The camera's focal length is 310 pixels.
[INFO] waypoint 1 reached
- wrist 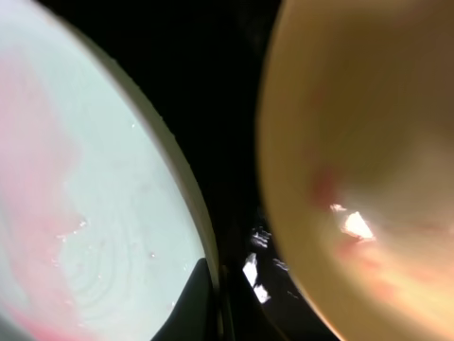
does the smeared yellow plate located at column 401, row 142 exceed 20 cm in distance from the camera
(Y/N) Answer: N
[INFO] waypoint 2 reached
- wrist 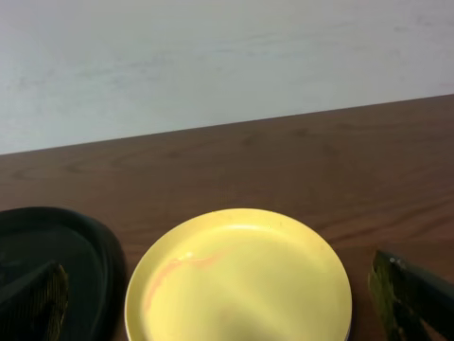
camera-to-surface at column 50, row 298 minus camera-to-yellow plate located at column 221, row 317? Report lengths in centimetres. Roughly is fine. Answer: -18
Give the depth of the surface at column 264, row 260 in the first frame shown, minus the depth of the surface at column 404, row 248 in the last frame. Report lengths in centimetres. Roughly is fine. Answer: -19
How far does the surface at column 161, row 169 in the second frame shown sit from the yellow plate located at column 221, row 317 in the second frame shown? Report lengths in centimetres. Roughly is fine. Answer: 29
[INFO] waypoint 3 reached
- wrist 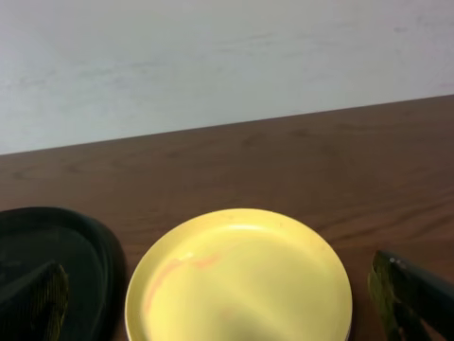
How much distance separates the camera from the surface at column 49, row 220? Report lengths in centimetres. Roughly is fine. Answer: 40
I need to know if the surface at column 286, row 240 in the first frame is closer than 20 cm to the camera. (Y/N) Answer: Y
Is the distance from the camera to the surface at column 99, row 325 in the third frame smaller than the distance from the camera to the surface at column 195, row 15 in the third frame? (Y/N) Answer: Y
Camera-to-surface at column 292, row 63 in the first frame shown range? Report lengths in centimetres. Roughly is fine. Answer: 10
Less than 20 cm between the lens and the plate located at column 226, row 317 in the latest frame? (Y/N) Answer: N
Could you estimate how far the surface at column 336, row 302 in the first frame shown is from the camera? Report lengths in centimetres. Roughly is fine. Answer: 12
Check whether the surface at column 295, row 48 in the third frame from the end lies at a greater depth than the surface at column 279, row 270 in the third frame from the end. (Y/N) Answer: N
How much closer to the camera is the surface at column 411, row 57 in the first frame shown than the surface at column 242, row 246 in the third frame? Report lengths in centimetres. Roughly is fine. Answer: 23
